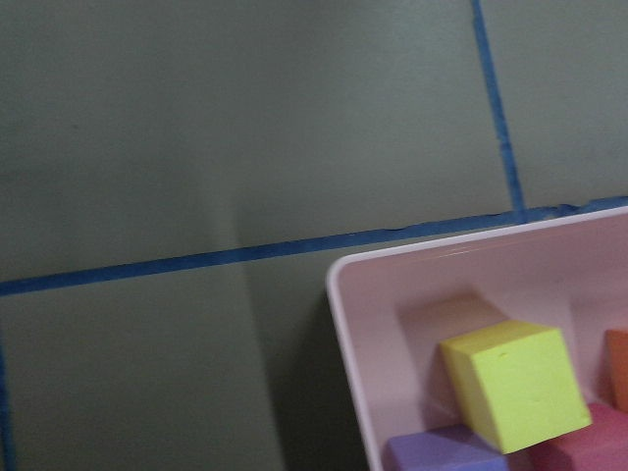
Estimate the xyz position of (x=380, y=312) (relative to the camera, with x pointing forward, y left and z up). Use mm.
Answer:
(339, -49, -55)

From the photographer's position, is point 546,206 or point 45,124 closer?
point 45,124

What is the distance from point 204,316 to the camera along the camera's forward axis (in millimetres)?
330

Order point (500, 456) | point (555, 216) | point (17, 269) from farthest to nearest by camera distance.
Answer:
1. point (555, 216)
2. point (17, 269)
3. point (500, 456)

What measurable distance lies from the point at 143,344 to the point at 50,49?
0.229 metres

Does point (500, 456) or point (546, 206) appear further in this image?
point (546, 206)

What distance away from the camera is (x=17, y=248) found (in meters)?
0.325

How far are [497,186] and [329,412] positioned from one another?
8.41 inches

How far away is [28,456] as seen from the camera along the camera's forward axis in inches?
12.39

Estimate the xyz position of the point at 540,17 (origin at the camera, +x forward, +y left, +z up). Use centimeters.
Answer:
(37.1, -18.4, 18.0)

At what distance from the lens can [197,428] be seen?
0.323 metres

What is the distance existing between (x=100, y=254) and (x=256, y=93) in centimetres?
16.5

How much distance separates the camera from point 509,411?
0.276m

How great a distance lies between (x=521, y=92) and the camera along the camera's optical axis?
365 mm

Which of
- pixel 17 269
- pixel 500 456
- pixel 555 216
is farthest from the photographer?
pixel 555 216

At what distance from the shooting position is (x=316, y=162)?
347 millimetres

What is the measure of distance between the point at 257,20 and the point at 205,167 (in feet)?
0.400

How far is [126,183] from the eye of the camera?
335 millimetres

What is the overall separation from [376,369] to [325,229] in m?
0.110

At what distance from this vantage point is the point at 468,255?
348 mm

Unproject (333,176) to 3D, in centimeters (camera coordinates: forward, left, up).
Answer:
(34.7, -1.4, 4.7)

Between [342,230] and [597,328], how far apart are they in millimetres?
211
